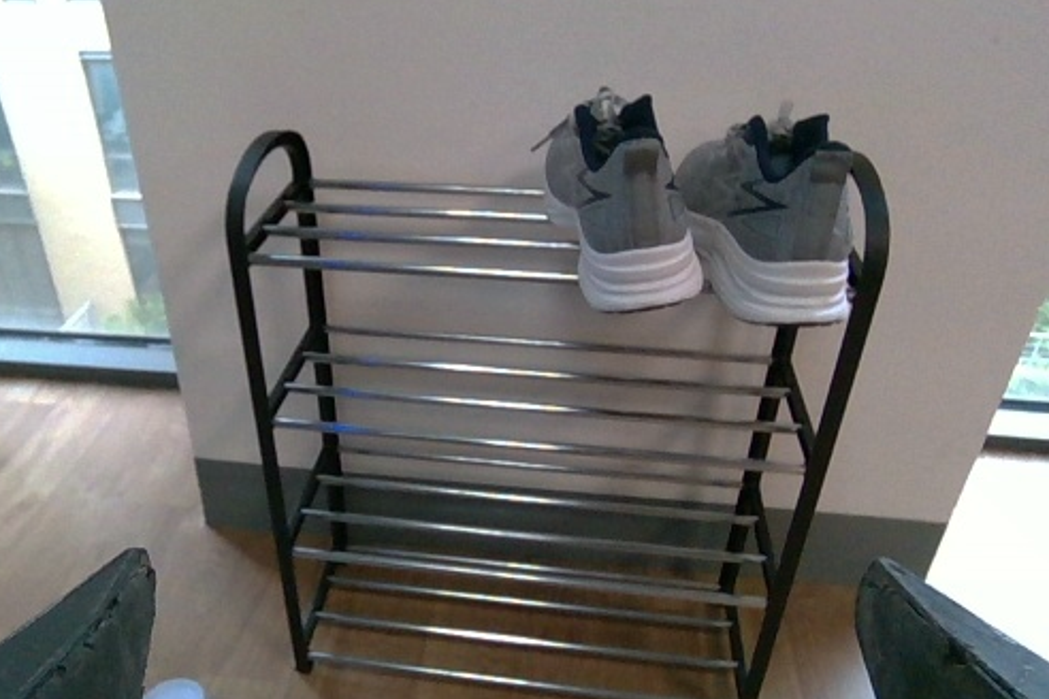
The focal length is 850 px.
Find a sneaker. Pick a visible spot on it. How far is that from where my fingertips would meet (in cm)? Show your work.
Where the fingertips would meet: at (504, 580), depth: about 10.0 cm
Sneaker: at (610, 175), depth: about 54.0 cm
Ahead = object depth - fingertip depth = 54.0 - 10.0 = 44.0 cm
Right of the fingertips: about 10.2 cm
Down from the fingertips: about -15.9 cm
Total distance = sqrt(ahead^2 + right^2 + down^2) = sqrt(44.0^2 + 10.2^2 + (-15.9)^2) = 47.9 cm
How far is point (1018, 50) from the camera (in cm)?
62.5
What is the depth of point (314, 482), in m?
0.87
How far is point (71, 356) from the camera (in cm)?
146.1
